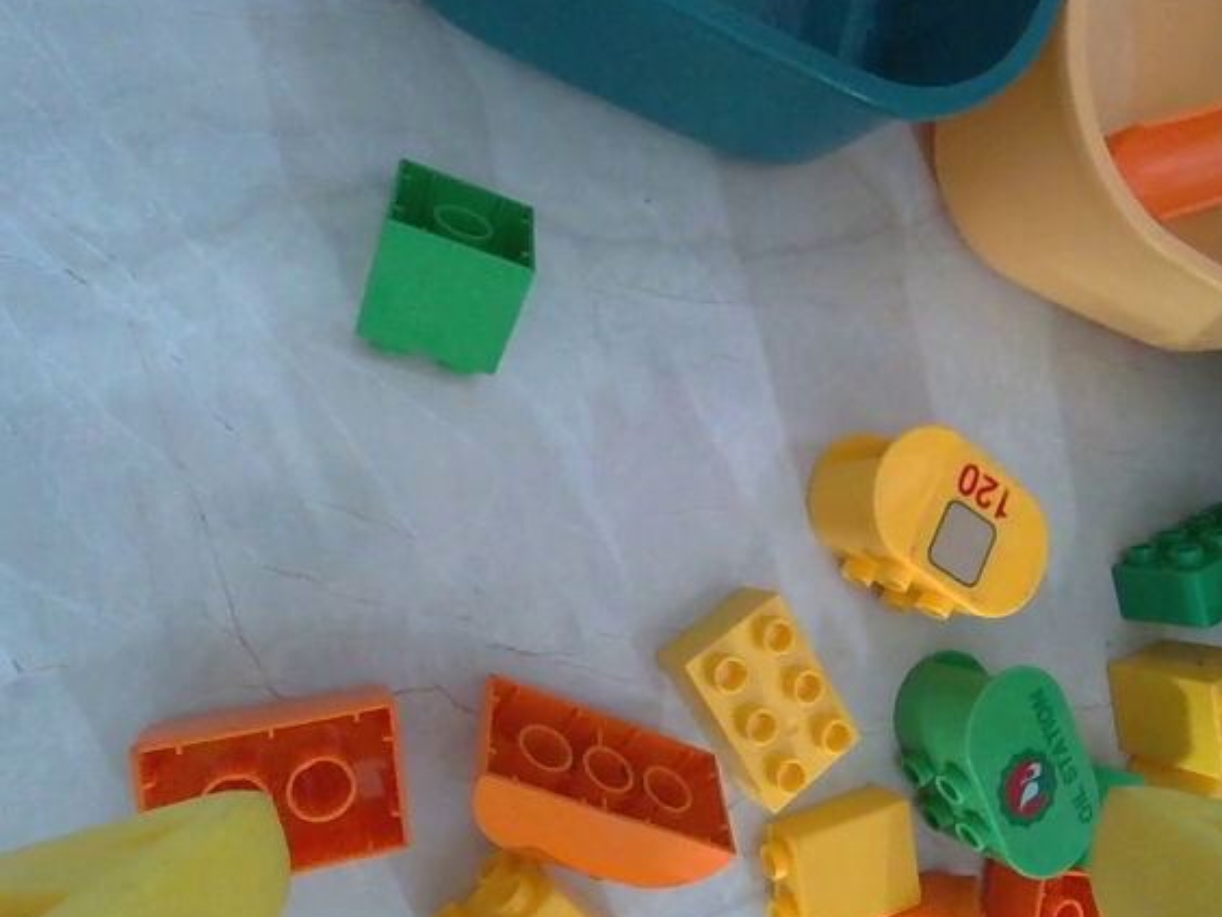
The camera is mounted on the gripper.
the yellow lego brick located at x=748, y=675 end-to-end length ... 0.05 meters.
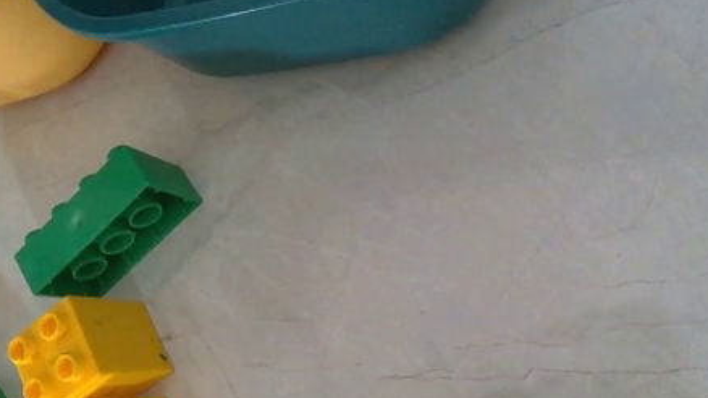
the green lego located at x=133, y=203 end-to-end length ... 0.07 meters.
